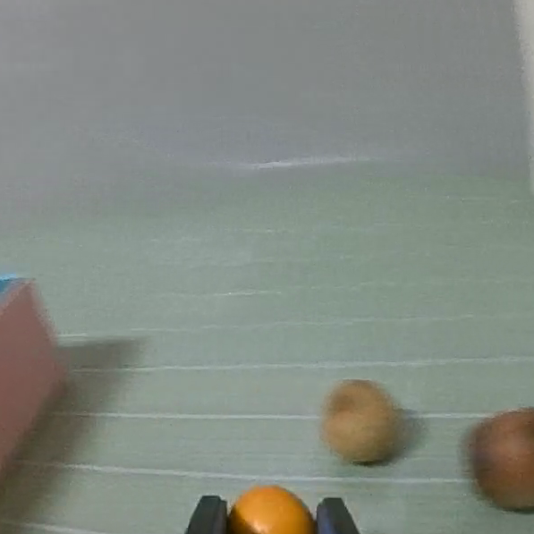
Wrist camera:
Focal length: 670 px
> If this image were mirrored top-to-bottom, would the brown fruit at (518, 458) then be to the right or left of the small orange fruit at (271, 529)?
Right
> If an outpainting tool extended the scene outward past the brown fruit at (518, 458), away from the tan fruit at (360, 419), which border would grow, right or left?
Right
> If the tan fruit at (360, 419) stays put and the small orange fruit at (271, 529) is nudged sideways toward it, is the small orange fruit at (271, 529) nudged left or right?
Right
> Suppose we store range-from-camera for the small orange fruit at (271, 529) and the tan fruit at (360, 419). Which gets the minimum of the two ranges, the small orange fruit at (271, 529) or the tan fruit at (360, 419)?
The small orange fruit
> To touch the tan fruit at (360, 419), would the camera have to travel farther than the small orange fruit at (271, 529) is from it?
Yes
